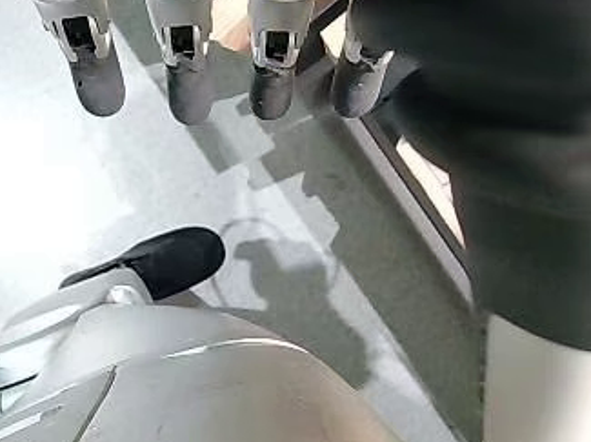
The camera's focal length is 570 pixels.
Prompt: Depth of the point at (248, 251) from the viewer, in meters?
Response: 0.677 m

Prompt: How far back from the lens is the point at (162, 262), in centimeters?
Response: 60.5 cm

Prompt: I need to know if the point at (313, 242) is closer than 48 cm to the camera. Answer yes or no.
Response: no

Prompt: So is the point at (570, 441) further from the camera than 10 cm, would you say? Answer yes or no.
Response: no

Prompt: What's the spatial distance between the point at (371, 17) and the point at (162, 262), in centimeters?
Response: 56.4 cm

